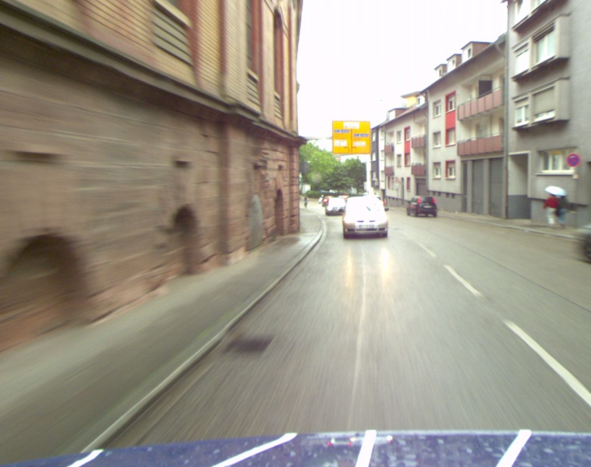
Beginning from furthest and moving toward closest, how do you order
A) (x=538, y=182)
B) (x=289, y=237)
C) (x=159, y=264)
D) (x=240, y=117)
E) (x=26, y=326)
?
(x=538, y=182) → (x=289, y=237) → (x=240, y=117) → (x=159, y=264) → (x=26, y=326)

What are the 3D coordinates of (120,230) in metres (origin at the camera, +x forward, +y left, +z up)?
(6.18, 2.10, 0.06)

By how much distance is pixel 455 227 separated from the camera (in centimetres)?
2087

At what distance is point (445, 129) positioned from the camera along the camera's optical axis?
120ft

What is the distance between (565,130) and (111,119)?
63.0 ft

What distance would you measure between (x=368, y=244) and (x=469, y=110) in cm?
2038

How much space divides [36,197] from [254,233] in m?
7.91

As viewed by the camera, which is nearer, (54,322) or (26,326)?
(26,326)

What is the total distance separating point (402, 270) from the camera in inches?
385

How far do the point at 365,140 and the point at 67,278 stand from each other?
120ft

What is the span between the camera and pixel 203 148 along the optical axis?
888cm

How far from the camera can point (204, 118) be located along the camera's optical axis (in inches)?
331

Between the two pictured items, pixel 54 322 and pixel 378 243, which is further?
pixel 378 243

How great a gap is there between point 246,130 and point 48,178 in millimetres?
5906

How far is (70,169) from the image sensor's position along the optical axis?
522 cm

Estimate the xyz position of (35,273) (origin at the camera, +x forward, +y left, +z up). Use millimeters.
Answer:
(5255, 2577, -384)

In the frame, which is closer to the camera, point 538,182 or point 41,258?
point 41,258

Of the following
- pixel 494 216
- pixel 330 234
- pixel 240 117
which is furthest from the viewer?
pixel 494 216

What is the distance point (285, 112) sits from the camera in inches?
642

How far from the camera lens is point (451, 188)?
36151 millimetres

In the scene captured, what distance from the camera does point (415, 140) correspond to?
45371 millimetres

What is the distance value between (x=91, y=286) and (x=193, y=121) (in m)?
3.62

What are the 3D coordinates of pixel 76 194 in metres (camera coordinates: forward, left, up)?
(5.33, 2.25, 0.44)
